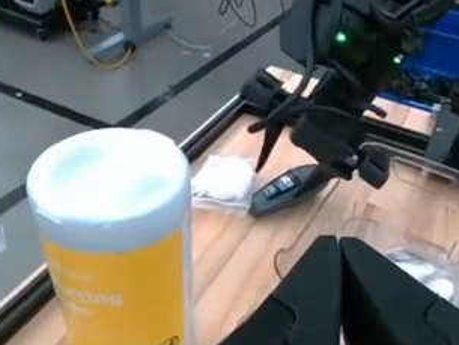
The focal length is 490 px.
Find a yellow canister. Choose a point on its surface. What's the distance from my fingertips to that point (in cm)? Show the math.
Where the fingertips would meet: pixel (341, 262), depth ≈ 11.0 cm
Yellow canister: pixel (109, 180), depth ≈ 32.4 cm
Forward = object depth - fingertip depth = 32.4 - 11.0 = 21.4 cm
Right of the fingertips ≈ -13.4 cm
Down from the fingertips ≈ -1.7 cm
Distance = √(forward² + right² + down²) = √(21.4² + (-13.4)² + (-1.7)²) = 25.3 cm
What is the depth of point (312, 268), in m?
0.09
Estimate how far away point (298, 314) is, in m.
0.07
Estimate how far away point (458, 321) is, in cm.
6.8
